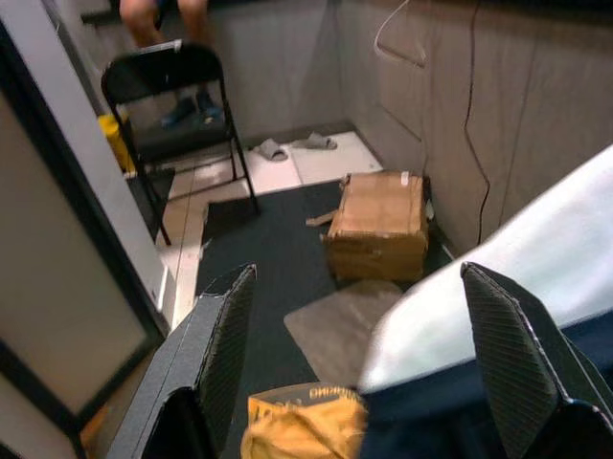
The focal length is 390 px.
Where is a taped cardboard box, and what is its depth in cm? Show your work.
Position in the image: (375, 239)
Endpoints: (331, 226), (426, 226)
Size in pixels = 426 − 331 = 95 px
Physical size ≈ 26.6 cm
Distance from the camera = focal length × physical size / size in pixels = 390 × 26.6 / 95 = 109.2 cm
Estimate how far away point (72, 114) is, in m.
0.858
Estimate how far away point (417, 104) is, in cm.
120.0
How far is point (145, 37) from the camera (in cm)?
138.7
